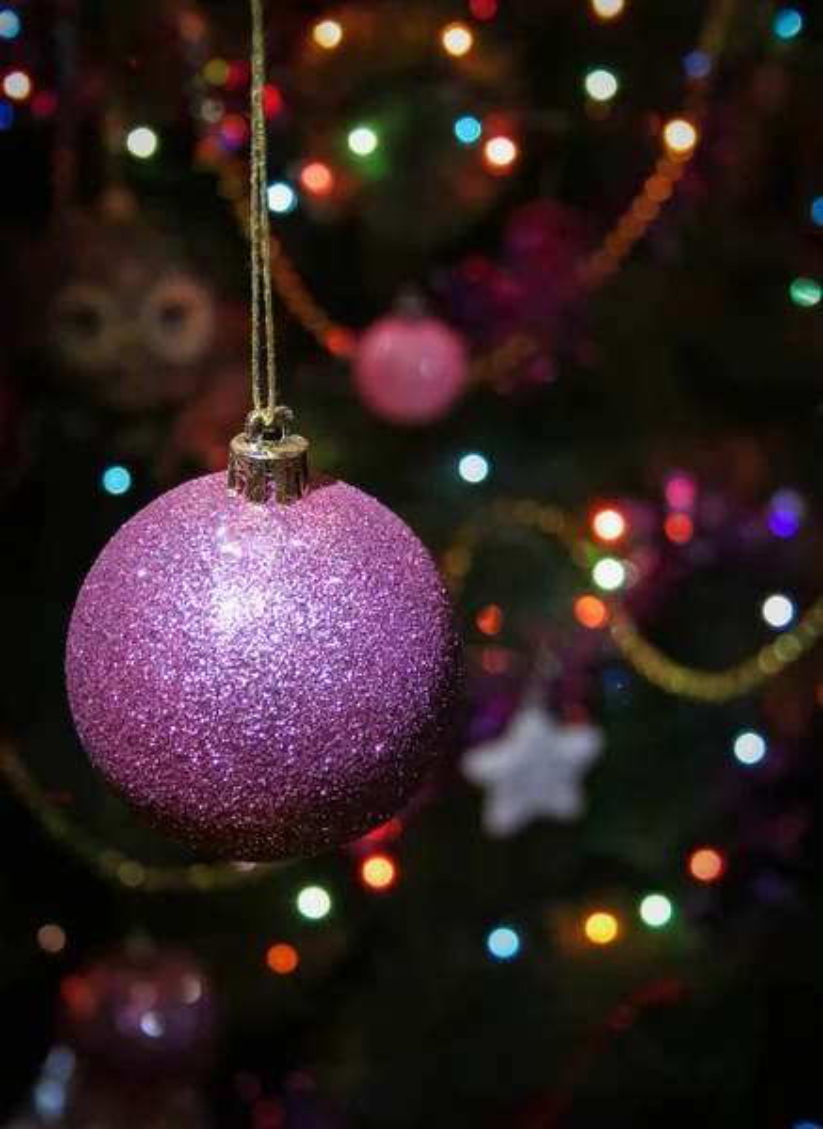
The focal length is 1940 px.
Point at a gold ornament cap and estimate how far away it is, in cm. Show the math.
Location: (268, 460)
Endpoints: (266, 501), (275, 409)
Size in the image = sqrt((275 - 266)**2 + (501 - 409)**2) = 92 px
Actual size ~ 1.5 cm
Distance from the camera = focal length * actual size / size in the image = 1940 * 1.5 / 92 = 31.6 cm
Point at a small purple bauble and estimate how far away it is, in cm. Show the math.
Location: (262, 667)
Endpoints: (66, 659), (458, 678)
Size in the image = sqrt((458 - 66)**2 + (678 - 659)**2) = 392 px
Actual size ~ 6.3 cm
Distance from the camera = focal length * actual size / size in the image = 1940 * 6.3 / 392 = 31.2 cm
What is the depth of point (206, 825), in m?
0.318
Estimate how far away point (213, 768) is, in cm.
31.3
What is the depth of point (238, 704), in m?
0.310
